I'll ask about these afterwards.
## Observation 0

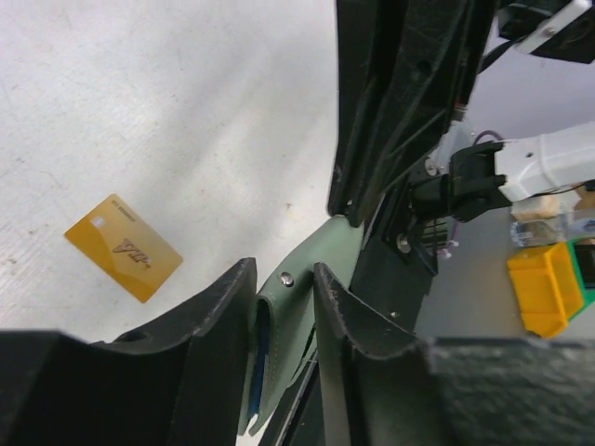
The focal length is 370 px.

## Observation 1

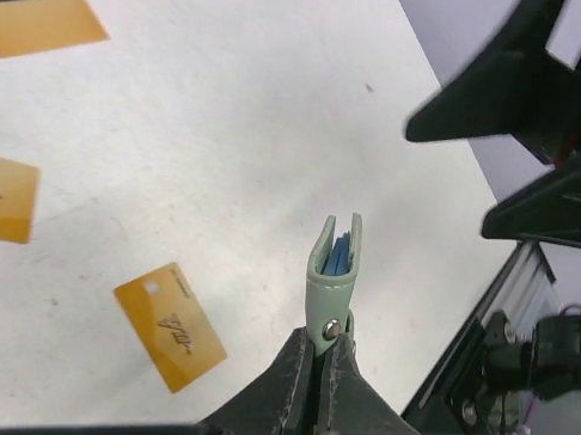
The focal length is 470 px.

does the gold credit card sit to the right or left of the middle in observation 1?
left
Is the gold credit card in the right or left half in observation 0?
left
